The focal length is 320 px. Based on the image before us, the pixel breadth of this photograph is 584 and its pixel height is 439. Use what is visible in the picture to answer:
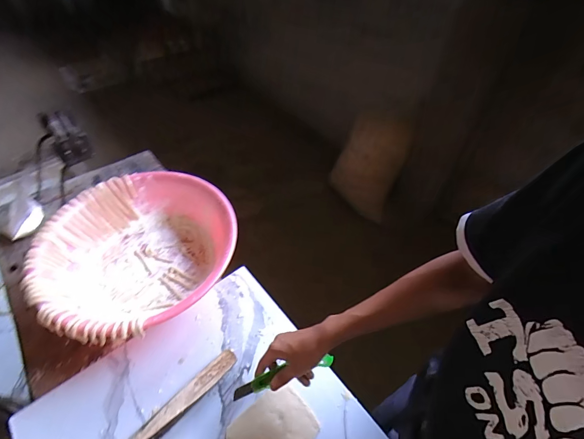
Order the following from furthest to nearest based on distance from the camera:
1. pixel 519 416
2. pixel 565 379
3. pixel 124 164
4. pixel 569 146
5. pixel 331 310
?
1. pixel 331 310
2. pixel 569 146
3. pixel 124 164
4. pixel 519 416
5. pixel 565 379

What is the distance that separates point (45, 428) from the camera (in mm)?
539

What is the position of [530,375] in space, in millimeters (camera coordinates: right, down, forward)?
(200, 131, 265)

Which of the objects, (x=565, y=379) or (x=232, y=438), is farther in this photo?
(x=232, y=438)

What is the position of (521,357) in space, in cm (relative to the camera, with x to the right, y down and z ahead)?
(20.0, 12.0, 27.4)

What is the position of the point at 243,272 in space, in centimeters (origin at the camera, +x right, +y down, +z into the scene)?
(-11.6, 12.6, 75.3)

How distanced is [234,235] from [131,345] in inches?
11.88

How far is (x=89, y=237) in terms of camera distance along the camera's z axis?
2.499ft

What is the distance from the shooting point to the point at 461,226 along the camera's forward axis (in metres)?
0.41

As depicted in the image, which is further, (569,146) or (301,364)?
(569,146)

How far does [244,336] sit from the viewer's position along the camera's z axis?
65.3 cm

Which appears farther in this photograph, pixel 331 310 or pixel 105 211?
pixel 331 310

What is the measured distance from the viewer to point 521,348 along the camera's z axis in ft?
0.91

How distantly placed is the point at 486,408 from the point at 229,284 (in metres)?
0.54

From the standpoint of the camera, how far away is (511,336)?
293 millimetres

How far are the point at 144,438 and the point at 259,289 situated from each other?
334 mm

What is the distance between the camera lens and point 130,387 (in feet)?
1.92

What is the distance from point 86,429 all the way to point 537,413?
25.80 inches

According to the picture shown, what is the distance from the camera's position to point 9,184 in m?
1.81

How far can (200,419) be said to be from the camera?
1.830 ft

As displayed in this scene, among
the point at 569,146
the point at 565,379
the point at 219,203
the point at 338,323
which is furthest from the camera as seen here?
the point at 569,146

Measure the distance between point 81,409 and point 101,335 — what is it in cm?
14.2

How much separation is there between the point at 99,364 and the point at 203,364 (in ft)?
0.67
